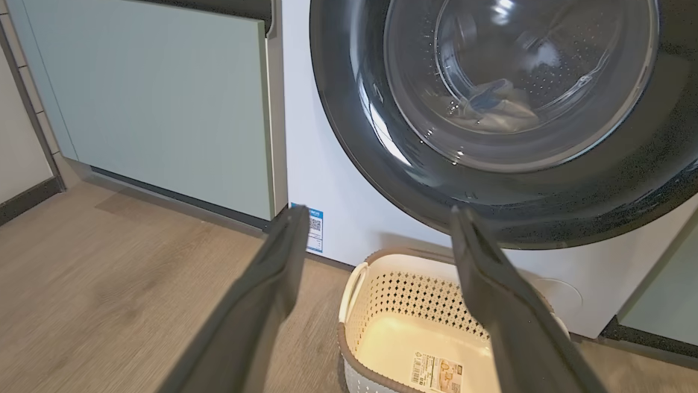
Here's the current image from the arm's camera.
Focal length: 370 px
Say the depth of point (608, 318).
roughly 586 millimetres

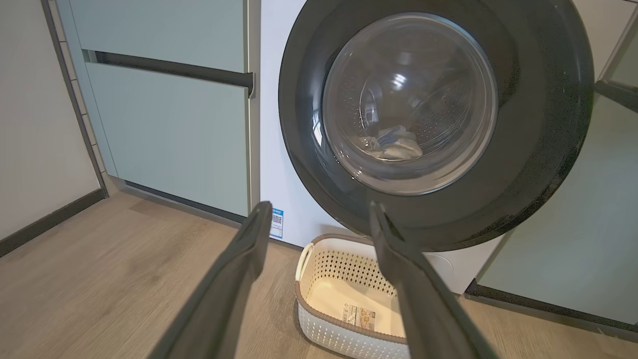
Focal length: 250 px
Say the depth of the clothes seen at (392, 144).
roughly 526 millimetres

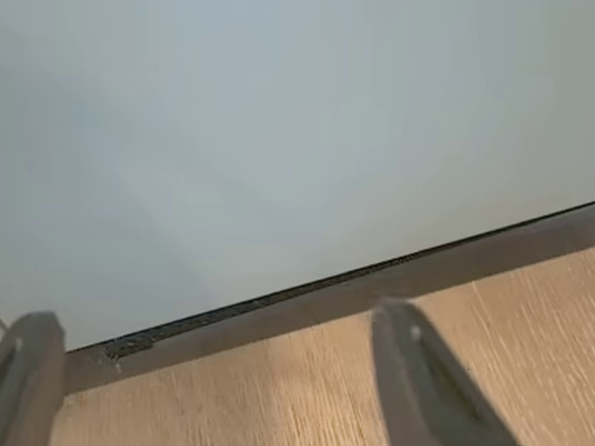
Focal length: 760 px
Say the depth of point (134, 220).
roughly 382 millimetres

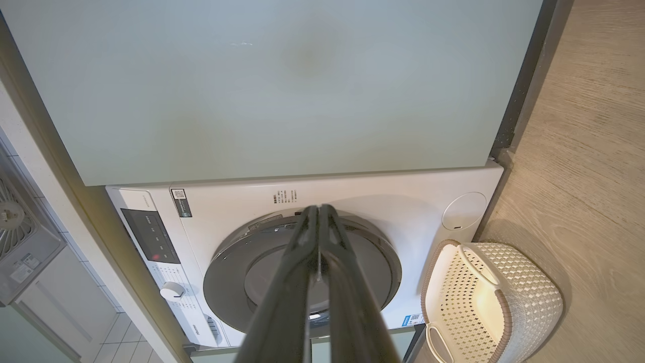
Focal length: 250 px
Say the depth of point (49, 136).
roughly 385 millimetres

